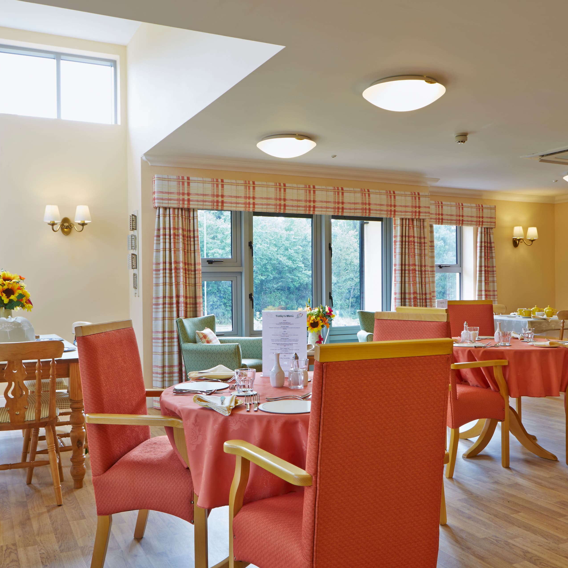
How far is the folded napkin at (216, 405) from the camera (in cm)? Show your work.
Edges: (193, 401), (240, 401)
Physical size ≈ 18.6 cm
Size in the image = 240 − 193 = 47 px
Focal length ≈ 570 px
Distance = focal length × physical size ÷ size in the image = 570 × 18.6 ÷ 47 = 225.6 cm
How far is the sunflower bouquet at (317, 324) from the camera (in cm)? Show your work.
Edges: (319, 305), (319, 344)
Physical size ≈ 29.3 cm
Size in the image = 344 − 305 = 39 px
Distance = focal length × physical size ÷ size in the image = 570 × 29.3 ÷ 39 = 428.2 cm
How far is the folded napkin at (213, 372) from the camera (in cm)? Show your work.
Edges: (188, 373), (234, 372)
Physical size ≈ 23.2 cm
Size in the image = √((234 − 188)² + (373 − 372)²) = 46 px
Distance = focal length × physical size ÷ size in the image = 570 × 23.2 ÷ 46 = 287.5 cm
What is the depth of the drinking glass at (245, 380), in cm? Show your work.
Edges: (245, 367), (245, 395)
Physical size ≈ 12.2 cm
Size in the image = 395 − 367 = 28 px
Distance = focal length × physical size ÷ size in the image = 570 × 12.2 ÷ 28 = 248.4 cm
